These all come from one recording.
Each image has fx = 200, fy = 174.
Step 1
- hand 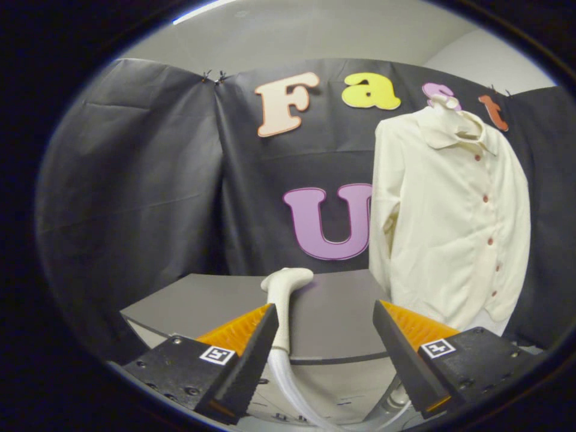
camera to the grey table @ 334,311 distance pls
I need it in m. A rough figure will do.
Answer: 0.26 m.
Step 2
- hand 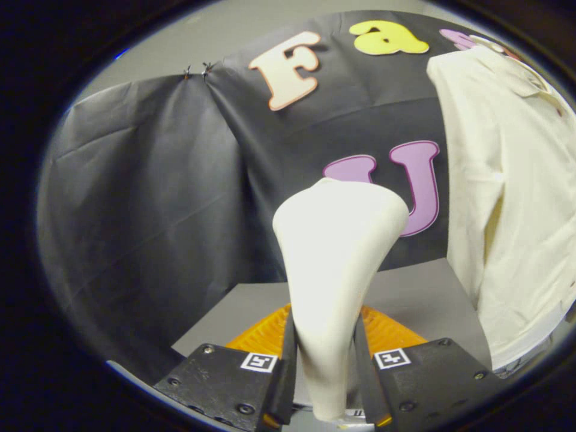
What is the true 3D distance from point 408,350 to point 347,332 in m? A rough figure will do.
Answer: 0.04 m.
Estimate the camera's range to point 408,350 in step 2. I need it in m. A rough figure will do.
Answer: 0.05 m.
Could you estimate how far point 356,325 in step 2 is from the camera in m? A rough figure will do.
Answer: 0.10 m.
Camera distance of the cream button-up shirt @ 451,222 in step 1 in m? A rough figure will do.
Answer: 0.26 m.
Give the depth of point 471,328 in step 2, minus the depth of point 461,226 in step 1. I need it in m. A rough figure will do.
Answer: -0.15 m.
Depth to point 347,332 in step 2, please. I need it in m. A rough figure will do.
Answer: 0.09 m.
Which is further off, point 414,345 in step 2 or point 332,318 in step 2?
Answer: Point 332,318 in step 2.
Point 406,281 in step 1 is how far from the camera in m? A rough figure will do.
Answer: 0.28 m.
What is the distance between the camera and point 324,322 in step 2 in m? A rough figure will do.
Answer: 0.10 m.
